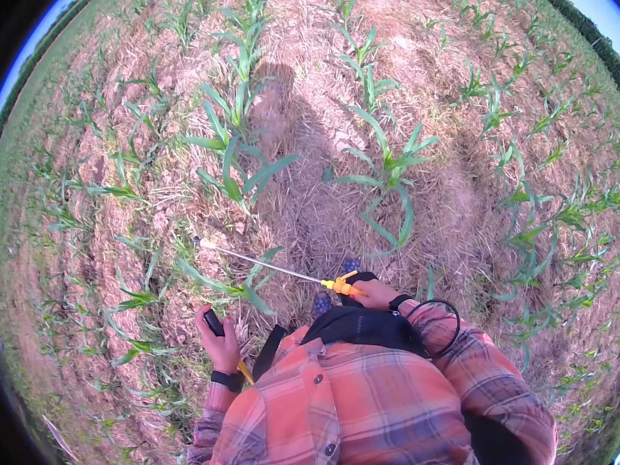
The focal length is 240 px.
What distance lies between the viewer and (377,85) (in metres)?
1.082

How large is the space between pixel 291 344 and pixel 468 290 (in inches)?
44.25

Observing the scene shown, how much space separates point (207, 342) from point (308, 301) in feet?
2.752

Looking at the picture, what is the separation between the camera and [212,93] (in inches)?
43.19

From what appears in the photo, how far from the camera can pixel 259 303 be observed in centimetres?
83.8

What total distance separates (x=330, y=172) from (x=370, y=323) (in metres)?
1.026

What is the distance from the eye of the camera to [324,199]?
1252 millimetres

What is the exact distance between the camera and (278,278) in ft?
3.938

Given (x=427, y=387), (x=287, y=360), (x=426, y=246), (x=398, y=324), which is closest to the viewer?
(x=427, y=387)

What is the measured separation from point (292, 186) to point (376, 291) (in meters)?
0.805

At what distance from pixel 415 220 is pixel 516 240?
0.694m

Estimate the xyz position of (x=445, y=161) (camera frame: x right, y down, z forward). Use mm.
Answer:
(784, -424, 1193)

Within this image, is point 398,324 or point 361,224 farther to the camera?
point 361,224

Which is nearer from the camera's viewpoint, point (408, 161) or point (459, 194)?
point (408, 161)

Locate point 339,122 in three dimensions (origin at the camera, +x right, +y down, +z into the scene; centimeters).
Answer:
(16.6, -66.0, 130.7)

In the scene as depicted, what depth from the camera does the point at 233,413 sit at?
201mm

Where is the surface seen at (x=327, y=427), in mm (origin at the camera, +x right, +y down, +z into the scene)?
(10, 165, 151)

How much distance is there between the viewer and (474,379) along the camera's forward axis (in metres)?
0.193

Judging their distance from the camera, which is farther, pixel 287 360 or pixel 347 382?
pixel 287 360

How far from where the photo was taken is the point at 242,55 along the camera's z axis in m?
1.082

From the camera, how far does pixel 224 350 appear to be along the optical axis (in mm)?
365

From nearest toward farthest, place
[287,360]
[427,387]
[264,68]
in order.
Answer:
[427,387]
[287,360]
[264,68]

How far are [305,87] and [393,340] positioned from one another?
1530mm
